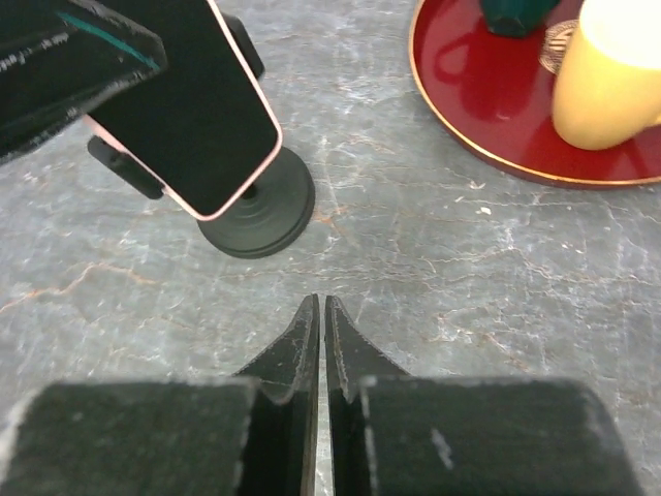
Need depth of the point at (592, 278) from the camera.
1. 11.7 inches
2. 5.9 inches
3. 3.0 inches
4. 1.5 inches
Answer: 1. 11.7 inches
Quick one: depth of the point at (409, 272)?
1. 5.9 inches
2. 8.7 inches
3. 19.0 inches
4. 12.9 inches
Answer: 4. 12.9 inches
Roughly how far is the point at (544, 186) from the point at (409, 272) in the actual scene?
1. 2.6 inches
2. 1.3 inches
3. 5.2 inches
4. 10.4 inches
Answer: 3. 5.2 inches
Depth estimate for the point at (482, 303), please.
1. 12.1 inches
2. 26.0 inches
Answer: 1. 12.1 inches
Measure the straight-line distance from the point at (508, 350) to the point at (592, 278).
1. 6.3 inches
2. 1.7 inches
3. 3.3 inches
Answer: 3. 3.3 inches
please estimate depth for the point at (544, 186)
1. 12.9 inches
2. 6.1 inches
3. 8.9 inches
4. 4.2 inches
Answer: 1. 12.9 inches
How far away does the point at (508, 350) sit from the point where this was shot?
1. 11.5 inches
2. 4.0 inches
3. 8.1 inches
4. 5.7 inches
Answer: 1. 11.5 inches
